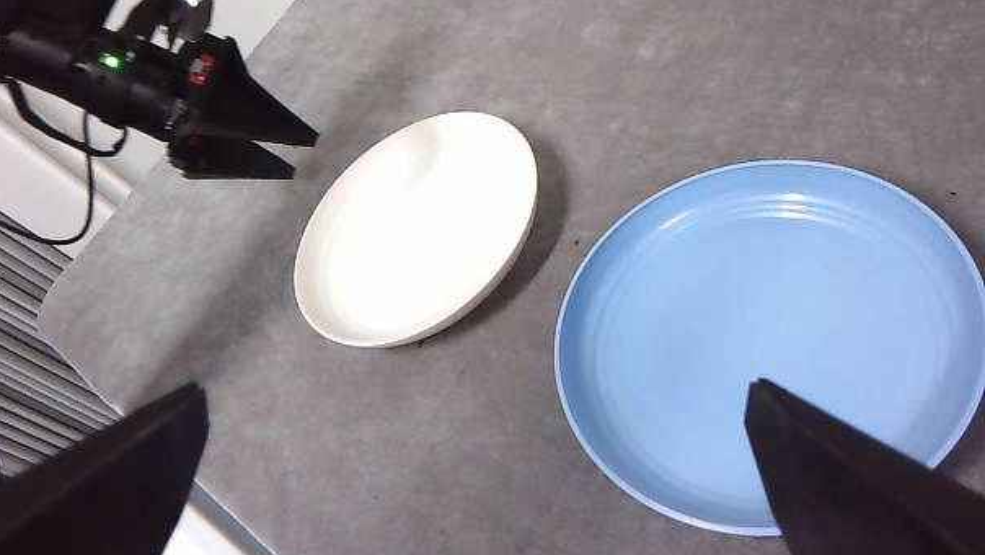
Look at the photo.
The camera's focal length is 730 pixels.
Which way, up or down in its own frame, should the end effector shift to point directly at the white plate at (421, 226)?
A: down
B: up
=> A
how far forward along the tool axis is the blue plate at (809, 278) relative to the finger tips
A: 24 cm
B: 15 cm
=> A
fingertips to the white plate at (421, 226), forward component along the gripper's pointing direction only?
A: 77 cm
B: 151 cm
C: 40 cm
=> C
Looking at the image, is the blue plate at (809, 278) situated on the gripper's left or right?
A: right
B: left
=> A
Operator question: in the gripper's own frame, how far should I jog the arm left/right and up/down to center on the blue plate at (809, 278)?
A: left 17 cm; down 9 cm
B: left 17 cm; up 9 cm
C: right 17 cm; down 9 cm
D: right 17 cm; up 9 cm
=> C
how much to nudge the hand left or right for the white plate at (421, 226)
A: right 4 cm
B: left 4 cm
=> B
